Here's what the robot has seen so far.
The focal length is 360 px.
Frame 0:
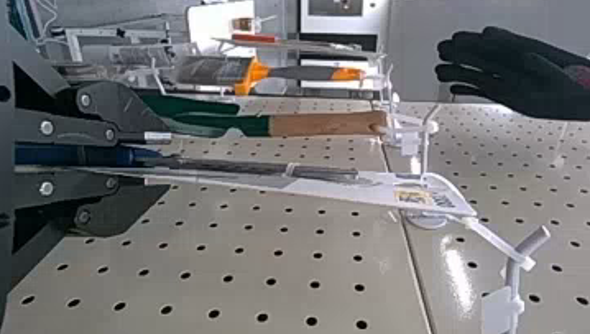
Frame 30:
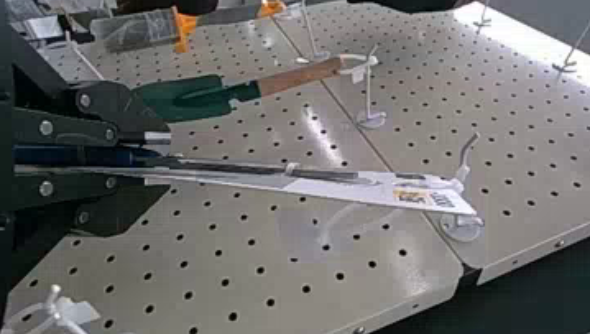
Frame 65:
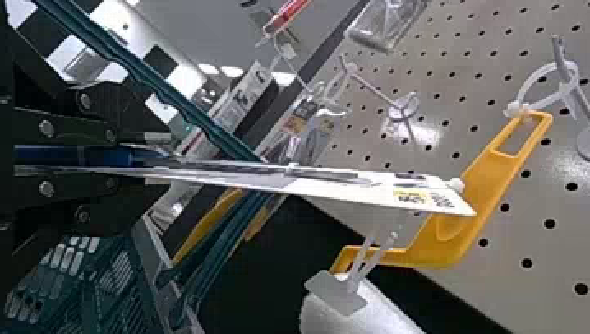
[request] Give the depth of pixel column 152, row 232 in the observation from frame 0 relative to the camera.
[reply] 11.4 in
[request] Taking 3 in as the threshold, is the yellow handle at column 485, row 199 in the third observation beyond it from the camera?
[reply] Yes
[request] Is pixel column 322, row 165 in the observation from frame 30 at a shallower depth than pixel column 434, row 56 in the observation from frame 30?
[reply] Yes
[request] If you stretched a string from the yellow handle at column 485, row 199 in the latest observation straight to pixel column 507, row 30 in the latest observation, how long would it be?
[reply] 10.5 in
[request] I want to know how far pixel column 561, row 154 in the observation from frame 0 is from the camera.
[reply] 16.5 in
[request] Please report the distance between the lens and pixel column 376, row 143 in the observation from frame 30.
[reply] 15.7 in
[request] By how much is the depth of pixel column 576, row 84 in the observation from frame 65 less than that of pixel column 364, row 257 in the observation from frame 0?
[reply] 3.6 in
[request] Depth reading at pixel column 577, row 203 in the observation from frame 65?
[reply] 8.4 in
